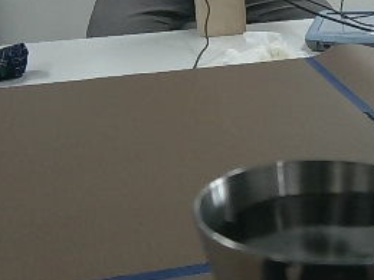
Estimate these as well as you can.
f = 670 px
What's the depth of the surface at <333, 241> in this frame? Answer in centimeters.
13.6
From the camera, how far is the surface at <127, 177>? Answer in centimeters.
49.3
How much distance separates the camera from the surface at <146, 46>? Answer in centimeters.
130.2
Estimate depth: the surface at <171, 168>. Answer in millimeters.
499
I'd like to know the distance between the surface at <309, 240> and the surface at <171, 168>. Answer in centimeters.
36.5
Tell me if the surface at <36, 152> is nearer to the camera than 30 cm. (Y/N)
N
